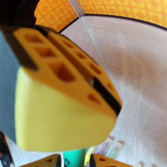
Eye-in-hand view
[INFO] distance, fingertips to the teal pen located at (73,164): 1.3 centimetres
